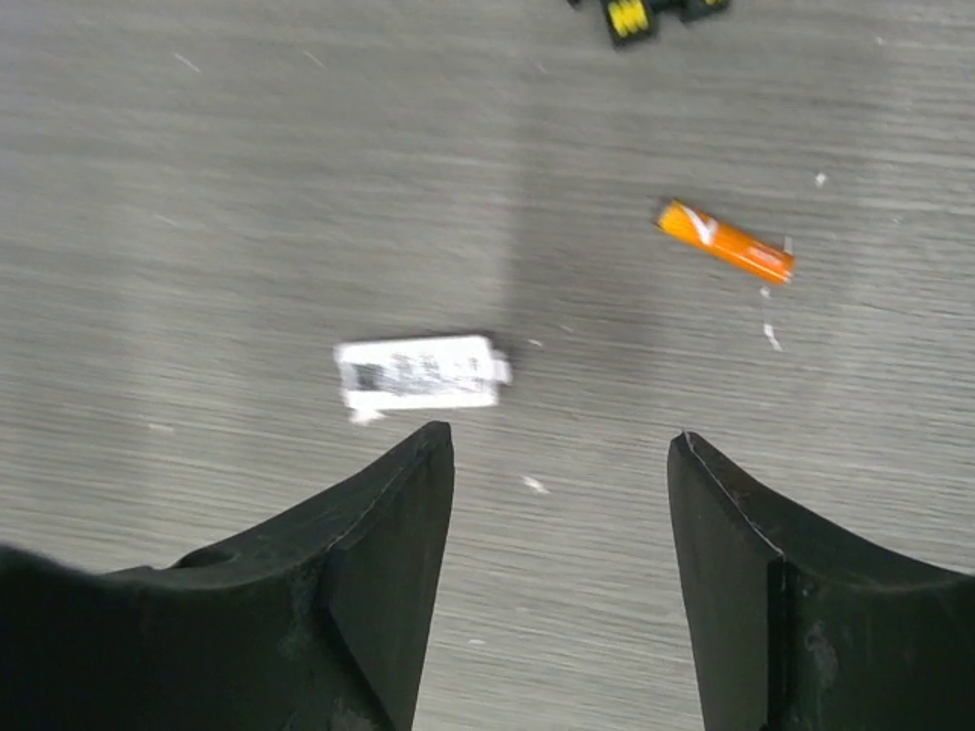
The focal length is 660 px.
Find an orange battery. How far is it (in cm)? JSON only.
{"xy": [725, 242], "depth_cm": 20.0}
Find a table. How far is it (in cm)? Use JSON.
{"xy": [559, 450], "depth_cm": 23.0}
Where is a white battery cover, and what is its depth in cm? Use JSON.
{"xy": [421, 372], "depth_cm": 22.5}
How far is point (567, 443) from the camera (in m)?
0.230
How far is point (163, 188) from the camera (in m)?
0.226
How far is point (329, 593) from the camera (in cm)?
7.3
